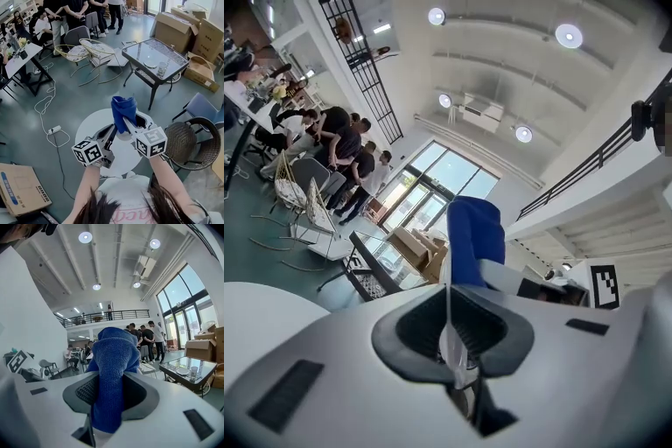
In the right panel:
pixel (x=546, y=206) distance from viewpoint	2.1 meters
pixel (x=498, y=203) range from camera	4.4 meters
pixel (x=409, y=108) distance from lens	4.4 meters
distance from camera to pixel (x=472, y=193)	4.8 meters
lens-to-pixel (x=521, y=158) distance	4.4 meters
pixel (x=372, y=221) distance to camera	4.5 meters
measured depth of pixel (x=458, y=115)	4.7 meters
